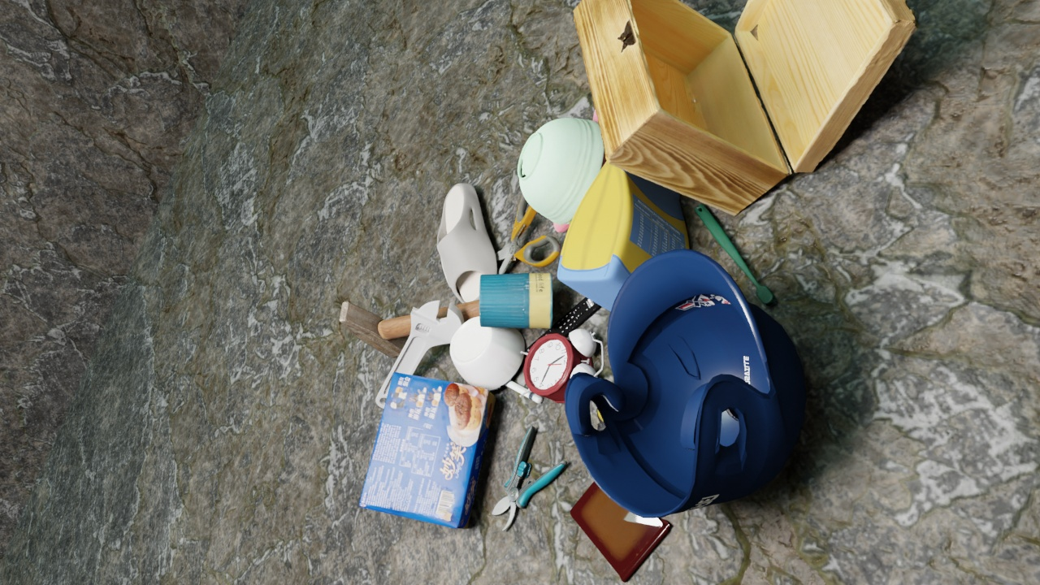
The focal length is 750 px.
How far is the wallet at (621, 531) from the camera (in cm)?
92.8
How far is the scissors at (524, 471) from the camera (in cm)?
104.3
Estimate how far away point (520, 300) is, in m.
1.075
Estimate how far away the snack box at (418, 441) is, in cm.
111.5
